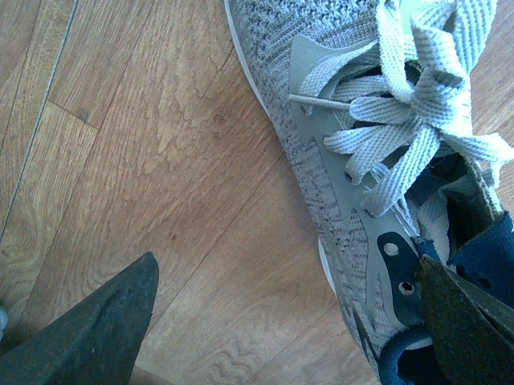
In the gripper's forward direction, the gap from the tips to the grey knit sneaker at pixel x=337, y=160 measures 2 cm.
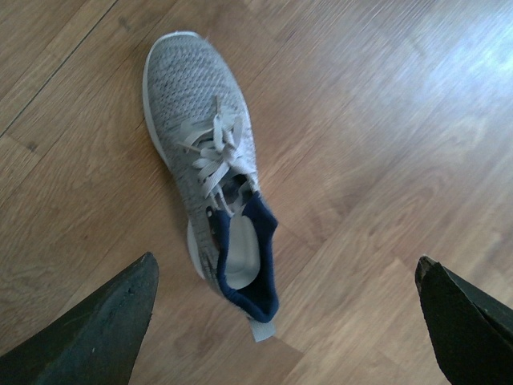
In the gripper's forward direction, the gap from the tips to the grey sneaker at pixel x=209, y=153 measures 16 cm.
